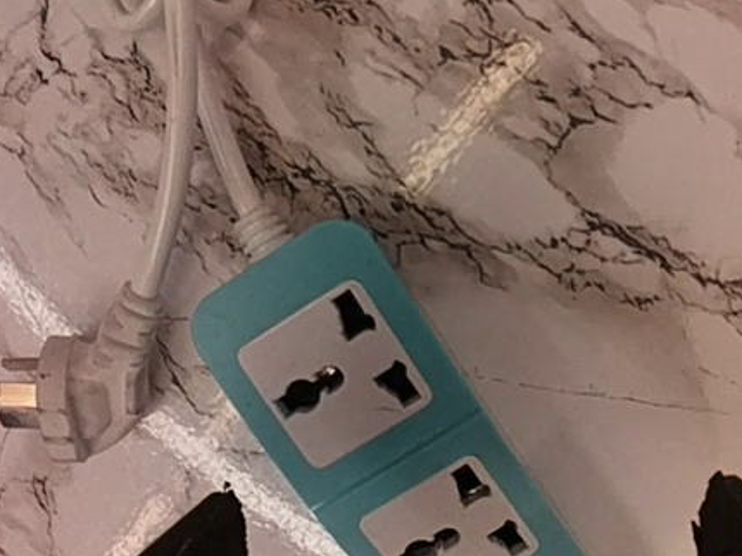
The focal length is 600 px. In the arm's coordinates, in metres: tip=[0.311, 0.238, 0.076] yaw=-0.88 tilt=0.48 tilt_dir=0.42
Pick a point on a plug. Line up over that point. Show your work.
Plug: pixel (85, 396)
Spot straight below the gripper: (442, 453)
Gap right in the picture ~ -0.089 m
Gap up in the picture ~ 0.011 m
Picture right, in the arm's axes = (cos(yaw), sin(yaw)) = (cos(-0.88), sin(-0.88)) = (0.637, -0.771)
Picture up, in the arm's axes = (-sin(yaw), cos(yaw)) = (0.771, 0.637)
Move = gap right * picture right + gap up * picture up = -0.089 * (0.637, -0.771) + 0.011 * (0.771, 0.637) = (-0.048, 0.076) m
Target = tip + move = (0.311, 0.238) + (-0.048, 0.076) = (0.263, 0.314) m
Length of the move = sqrt((-0.048)**2 + 0.076**2) = 0.090 m
Lined up already (within 0.02 m)? 0.090 >= 0.02, so no
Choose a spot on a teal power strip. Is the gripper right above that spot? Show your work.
Teal power strip: pixel (314, 342)
Spot straight below the gripper: (442, 453)
Gap right in the picture ~ -0.029 m
Gap up in the picture ~ 0.026 m
Picture right, in the arm's axes = (cos(yaw), sin(yaw)) = (cos(-0.88), sin(-0.88)) = (0.637, -0.771)
Picture up, in the arm's axes = (-sin(yaw), cos(yaw)) = (0.771, 0.637)
Move = gap right * picture right + gap up * picture up = -0.029 * (0.637, -0.771) + 0.026 * (0.771, 0.637) = (0.002, 0.039) m
Target = tip + move = (0.311, 0.238) + (0.002, 0.039) = (0.313, 0.277) m
Length of the move = sqrt(0.002**2 + 0.039**2) = 0.039 m
Lined up (within 0.02 m)? 0.039 >= 0.02, so no
